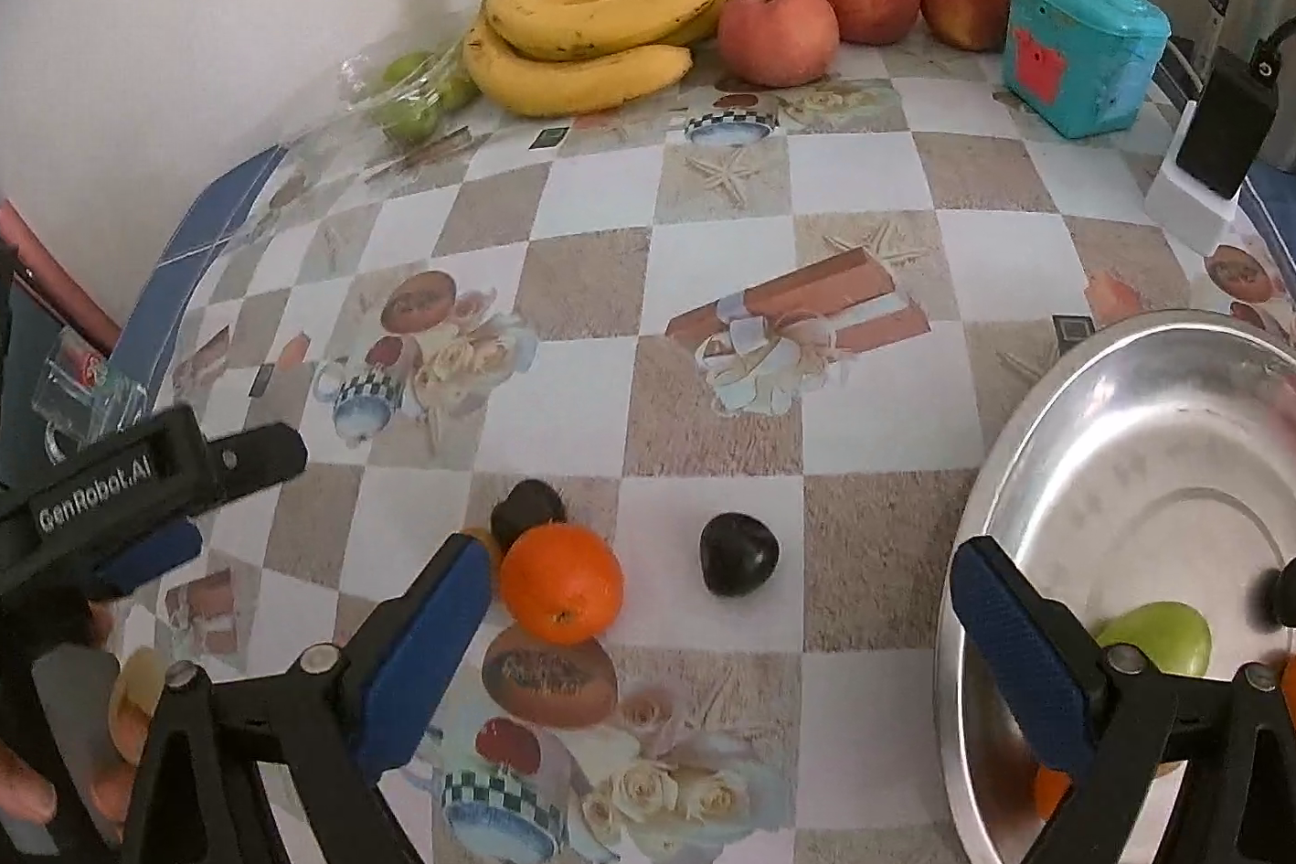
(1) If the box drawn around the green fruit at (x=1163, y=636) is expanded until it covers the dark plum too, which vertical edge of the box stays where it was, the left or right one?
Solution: right
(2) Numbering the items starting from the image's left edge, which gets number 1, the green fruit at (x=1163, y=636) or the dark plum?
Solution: the dark plum
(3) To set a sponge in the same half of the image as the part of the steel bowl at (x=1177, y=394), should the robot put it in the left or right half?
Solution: right
